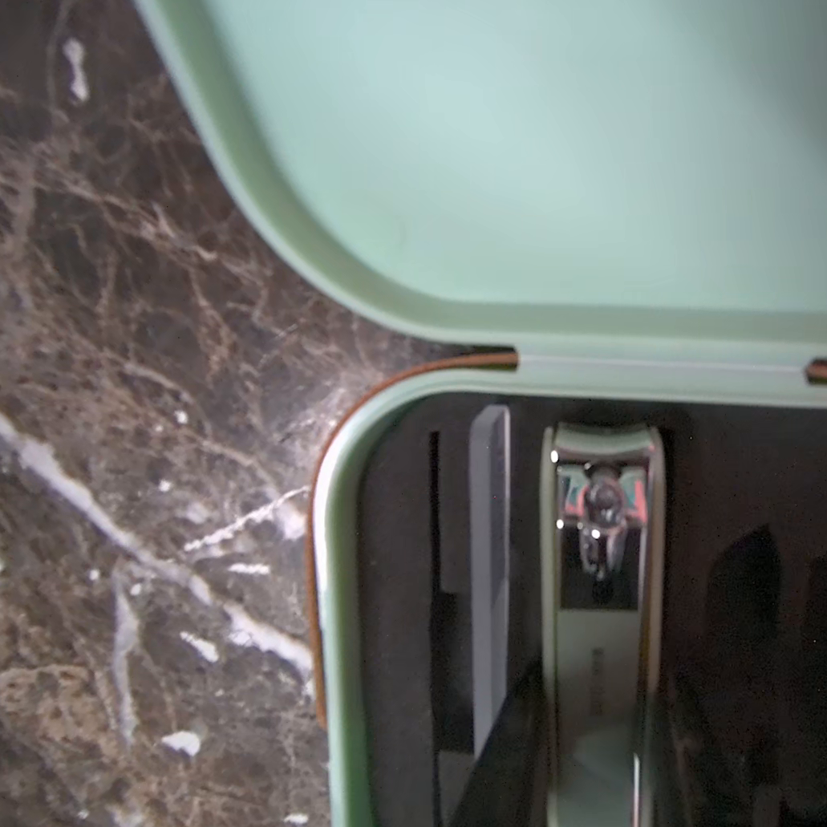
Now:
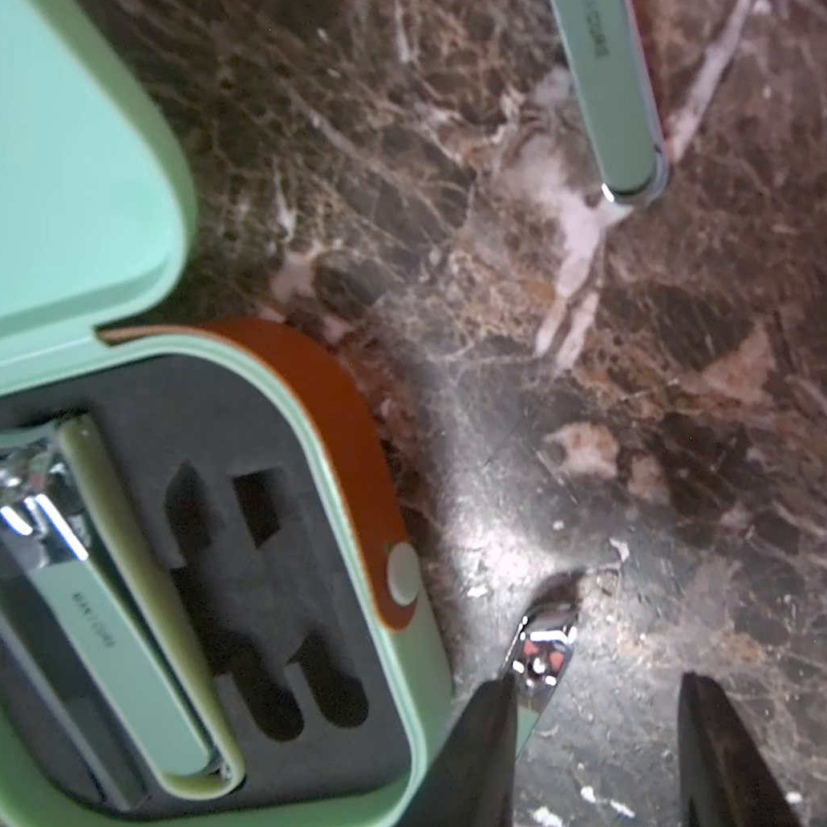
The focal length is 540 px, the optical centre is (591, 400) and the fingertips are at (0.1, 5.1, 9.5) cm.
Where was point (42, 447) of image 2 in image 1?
[636, 467]
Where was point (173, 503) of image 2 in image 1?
[723, 568]
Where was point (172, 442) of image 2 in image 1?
[764, 499]
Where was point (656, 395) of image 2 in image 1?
out of view
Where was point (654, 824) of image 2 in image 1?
out of view
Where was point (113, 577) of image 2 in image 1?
[642, 640]
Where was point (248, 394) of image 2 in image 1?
out of view
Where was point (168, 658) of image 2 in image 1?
[645, 747]
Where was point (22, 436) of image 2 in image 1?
[600, 442]
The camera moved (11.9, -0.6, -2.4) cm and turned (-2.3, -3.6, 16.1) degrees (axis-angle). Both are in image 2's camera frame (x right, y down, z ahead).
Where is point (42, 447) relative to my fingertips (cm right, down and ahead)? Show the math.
Same point in image 1: (636, 467)
Lens distortion: small
Without the rotation = (636, 467) rotated by (2.3, 3.6, -16.1) degrees = (684, 426)
Parallax in x = 684 - 42 = 642 px
Pixels from centre = 684 - 591 = 93 px
Depth = (focal length × move right - pixels from centre × move ahead) / parallax = (540 × 11.9 - 93 × (-2.4)) / 642 = (6426 - (-223.2)) / 642 = 6649.2 / 642 = 10.4 cm
Right of the camera = (x - centre x) × depth / focal length = (42 - 591) × 10.4 / 540 = -10.6 cm
Down from the camera = (y - centre y) × depth / focal length = (447 - 400) × 10.4 / 540 = 0.9 cm
From the fingertips = (right, down, depth) - fingertips = (-10.6, 0.9, 10.4) - (0.1, 5.1, 9.5) = (-10.7, -4.2, 0.9) cm
Is that point where the fingertips would close? no
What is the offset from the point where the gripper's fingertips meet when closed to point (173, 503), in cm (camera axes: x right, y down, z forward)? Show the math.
Same point in image 1: (723, 568)
Lens distortion: small
Without the rotation = (723, 568) rotated by (2.3, 3.6, -16.1) degrees = (797, 500)
Parallax in x = 797 - 173 = 624 px
Pixels from centre = 797 - 591 = 206 px
Depth = (focal length × move right - pixels from centre × move ahead) / parallax = (540 × 11.9 - 206 × (-2.4)) / 624 = (6426 - (-494.4)) / 624 = 6920.4 / 624 = 11.1 cm
Right of the camera = (x - centre x) × depth / focal length = (173 - 591) × 11.1 / 540 = -8.6 cm
Down from the camera = (y - centre y) × depth / focal length = (503 - 400) × 11.1 / 540 = 2.1 cm
From the fingertips = (right, down, depth) - fingertips = (-8.6, 2.1, 11.1) - (0.1, 5.1, 9.5) = (-8.7, -3.0, 1.6) cm
Is that point where the fingertips would close? no
